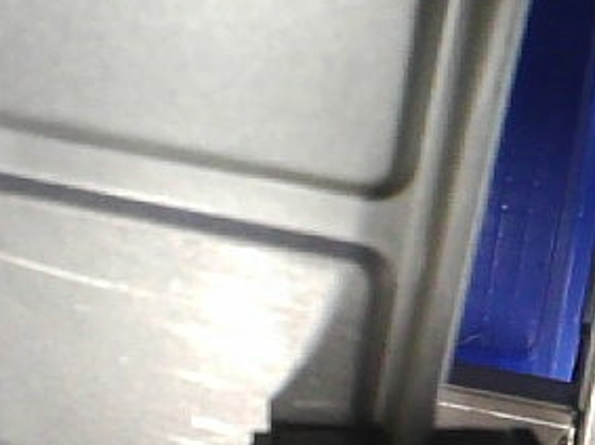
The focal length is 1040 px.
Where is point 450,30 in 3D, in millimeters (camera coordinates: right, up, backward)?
(16, 21, -110)

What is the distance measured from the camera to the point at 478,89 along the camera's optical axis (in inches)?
4.31

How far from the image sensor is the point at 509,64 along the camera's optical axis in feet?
0.355

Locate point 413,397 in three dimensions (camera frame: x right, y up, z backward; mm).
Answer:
(13, -19, -114)

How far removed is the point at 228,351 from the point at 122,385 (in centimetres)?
1.5

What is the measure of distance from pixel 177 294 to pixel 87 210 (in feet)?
0.047

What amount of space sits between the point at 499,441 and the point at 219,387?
0.037m

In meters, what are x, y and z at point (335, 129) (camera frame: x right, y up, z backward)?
(0.004, 0.010, -0.115)

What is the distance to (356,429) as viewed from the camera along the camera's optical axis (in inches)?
4.30

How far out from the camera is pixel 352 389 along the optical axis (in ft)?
0.390

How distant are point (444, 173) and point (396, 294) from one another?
0.015m

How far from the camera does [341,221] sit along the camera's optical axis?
117 mm

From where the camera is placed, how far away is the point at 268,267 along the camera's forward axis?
0.120m

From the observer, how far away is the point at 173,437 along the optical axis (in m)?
0.129

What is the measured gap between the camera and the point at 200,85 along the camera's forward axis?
11.7 cm

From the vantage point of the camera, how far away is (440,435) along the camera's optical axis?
0.107 m
